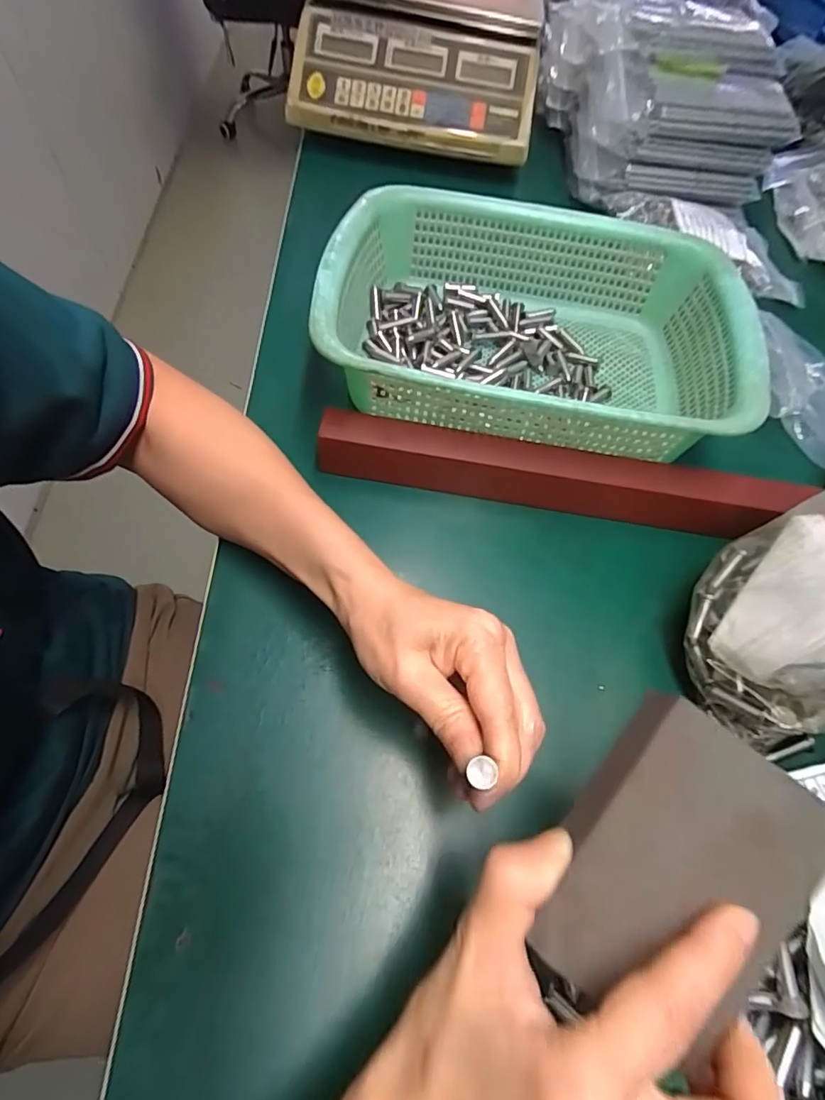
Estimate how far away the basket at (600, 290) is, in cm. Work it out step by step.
Edges: (313, 287), (768, 362)
Actual span ~ 34.7 cm
Span in pixels = sqrt((768 - 313)**2 + (362 - 287)**2) = 461 px
Focal length ~ 510 px
Depth = focal length * actual span / span in pixels = 510 * 34.7 / 461 = 38.4 cm
